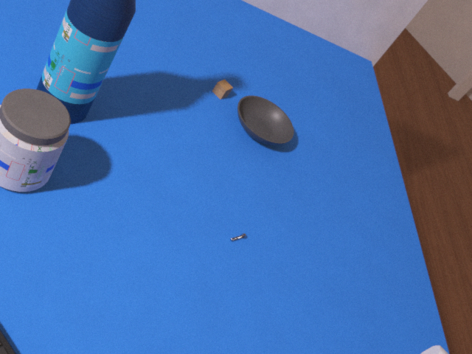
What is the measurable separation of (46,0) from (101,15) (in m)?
0.328

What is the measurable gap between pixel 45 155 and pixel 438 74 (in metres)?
3.198

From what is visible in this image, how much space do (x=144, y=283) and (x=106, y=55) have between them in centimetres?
28.8

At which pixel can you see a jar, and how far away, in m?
(30, 138), 0.702 m

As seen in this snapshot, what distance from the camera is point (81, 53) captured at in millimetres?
792

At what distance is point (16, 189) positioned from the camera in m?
0.757

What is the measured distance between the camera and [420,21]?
3712mm

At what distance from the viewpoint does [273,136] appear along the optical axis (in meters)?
1.087

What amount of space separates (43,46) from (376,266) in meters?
0.610

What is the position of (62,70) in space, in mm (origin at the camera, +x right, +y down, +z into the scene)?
(-221, -136, 815)

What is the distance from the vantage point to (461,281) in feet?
7.927

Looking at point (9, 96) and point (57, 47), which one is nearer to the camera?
point (9, 96)

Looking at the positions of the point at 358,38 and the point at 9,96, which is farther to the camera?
the point at 358,38

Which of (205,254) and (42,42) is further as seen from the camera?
(42,42)

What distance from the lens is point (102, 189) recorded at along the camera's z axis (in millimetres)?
832

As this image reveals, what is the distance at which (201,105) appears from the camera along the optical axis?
3.450 feet

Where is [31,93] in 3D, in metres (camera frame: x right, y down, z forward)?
(-0.236, -0.097, 0.739)

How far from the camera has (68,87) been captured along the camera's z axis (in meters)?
0.829
